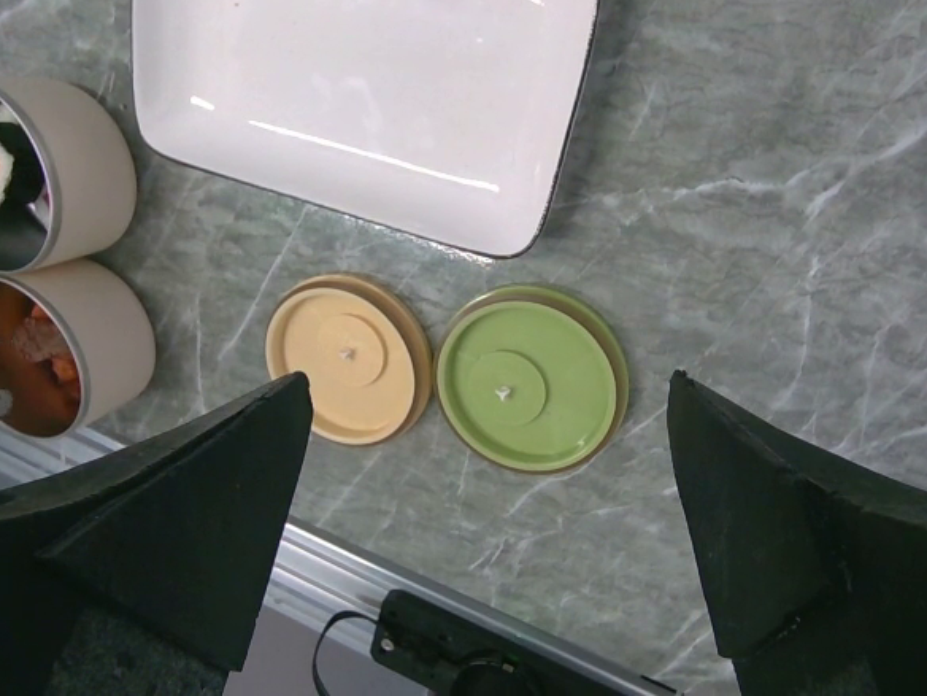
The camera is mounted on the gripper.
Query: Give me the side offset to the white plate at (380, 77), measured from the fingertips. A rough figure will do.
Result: Just about 64 millimetres to the left.
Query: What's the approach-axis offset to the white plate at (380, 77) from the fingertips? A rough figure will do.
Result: 223 millimetres ahead.
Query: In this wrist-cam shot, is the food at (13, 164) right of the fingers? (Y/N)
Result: N.
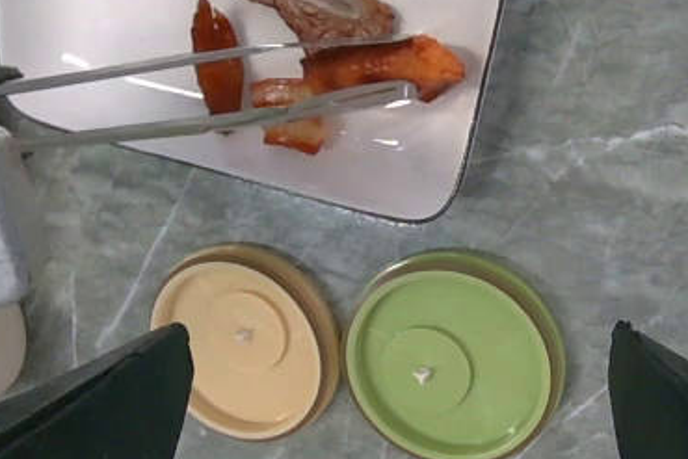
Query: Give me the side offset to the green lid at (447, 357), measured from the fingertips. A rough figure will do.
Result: Just about 17 millimetres to the right.
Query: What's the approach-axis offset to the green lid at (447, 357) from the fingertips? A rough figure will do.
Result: 113 millimetres ahead.
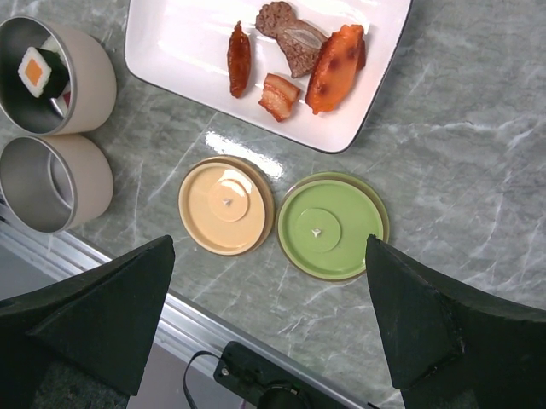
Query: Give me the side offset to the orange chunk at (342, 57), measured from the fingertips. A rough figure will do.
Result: Just about 55 millimetres to the right.
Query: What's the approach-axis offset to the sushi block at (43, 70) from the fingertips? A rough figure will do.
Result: 244 millimetres ahead.
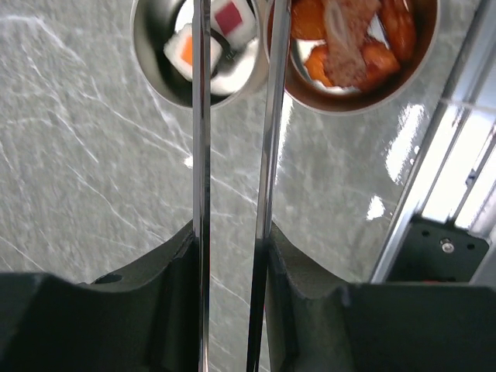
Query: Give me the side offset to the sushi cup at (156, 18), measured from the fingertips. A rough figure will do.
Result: Just about 79 millimetres to the left.
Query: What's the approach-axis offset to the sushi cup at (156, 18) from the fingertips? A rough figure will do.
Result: 210 millimetres ahead.
